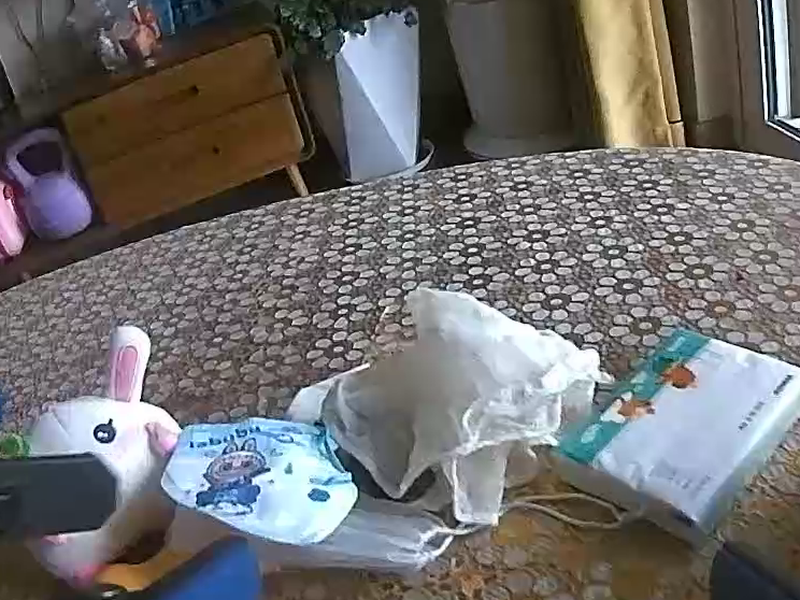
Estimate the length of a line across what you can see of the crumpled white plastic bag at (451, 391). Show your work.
True size ~ 10.5 cm
Endpoints: (376, 483), (512, 319)
Size in the image = sqrt((512 - 376)**2 + (483 - 319)**2) = 213 px
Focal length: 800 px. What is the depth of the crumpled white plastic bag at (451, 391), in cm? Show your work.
Distance from the camera = focal length * true size / size in the image = 800 * 10.5 / 213 = 39.4 cm
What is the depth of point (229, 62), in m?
1.555
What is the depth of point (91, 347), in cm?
59.5
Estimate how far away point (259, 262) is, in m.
0.644
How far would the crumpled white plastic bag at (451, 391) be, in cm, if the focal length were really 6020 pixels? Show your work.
Distance from the camera = focal length * true size / size in the image = 6020 * 10.5 / 213 = 296.8 cm
